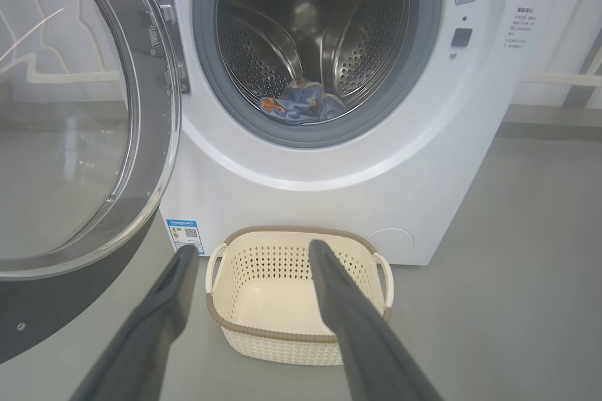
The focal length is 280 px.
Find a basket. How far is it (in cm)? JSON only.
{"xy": [260, 292], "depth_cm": 58.0}
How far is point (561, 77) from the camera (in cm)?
104.0
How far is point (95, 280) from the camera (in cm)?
30.9
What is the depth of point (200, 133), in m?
0.460
